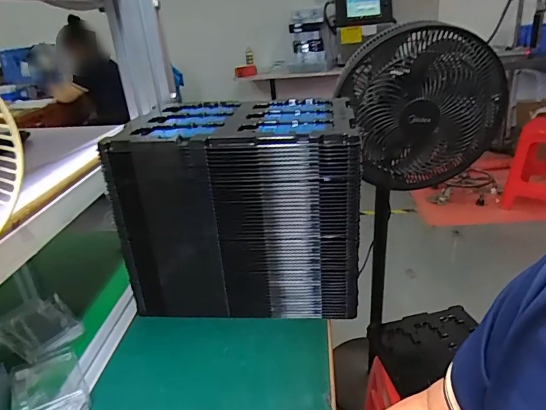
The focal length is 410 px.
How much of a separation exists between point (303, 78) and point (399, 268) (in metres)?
1.445

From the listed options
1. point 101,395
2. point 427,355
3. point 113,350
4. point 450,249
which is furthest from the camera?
point 450,249

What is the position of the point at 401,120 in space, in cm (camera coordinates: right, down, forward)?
(25.1, -16.5, 80.6)

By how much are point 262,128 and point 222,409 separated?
13.99 inches

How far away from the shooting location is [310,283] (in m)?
0.586

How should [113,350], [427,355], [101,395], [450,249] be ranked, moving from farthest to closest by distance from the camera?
1. [450,249]
2. [427,355]
3. [113,350]
4. [101,395]

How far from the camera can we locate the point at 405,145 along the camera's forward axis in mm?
854

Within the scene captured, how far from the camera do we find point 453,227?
7.352 ft

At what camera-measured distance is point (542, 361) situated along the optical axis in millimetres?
246

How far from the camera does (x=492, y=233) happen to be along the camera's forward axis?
7.254 ft

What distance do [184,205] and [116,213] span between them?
0.096 metres

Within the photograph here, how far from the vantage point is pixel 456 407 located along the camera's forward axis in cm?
34.9

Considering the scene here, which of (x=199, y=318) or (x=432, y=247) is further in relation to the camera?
(x=432, y=247)

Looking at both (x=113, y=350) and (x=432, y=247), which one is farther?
(x=432, y=247)

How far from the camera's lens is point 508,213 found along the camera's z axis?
2247 mm

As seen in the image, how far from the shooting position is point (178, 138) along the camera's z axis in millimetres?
526

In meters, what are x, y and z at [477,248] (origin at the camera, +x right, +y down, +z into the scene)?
(1.085, 0.231, 2.168)

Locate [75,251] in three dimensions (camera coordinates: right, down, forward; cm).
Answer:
(-40.7, 9.7, 86.3)

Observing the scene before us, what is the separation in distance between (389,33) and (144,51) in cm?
45.2

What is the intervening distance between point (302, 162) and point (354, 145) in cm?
6.6

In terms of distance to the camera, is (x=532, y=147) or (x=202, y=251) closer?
(x=202, y=251)

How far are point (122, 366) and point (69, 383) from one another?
0.066 meters

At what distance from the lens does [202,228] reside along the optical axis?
0.562 m
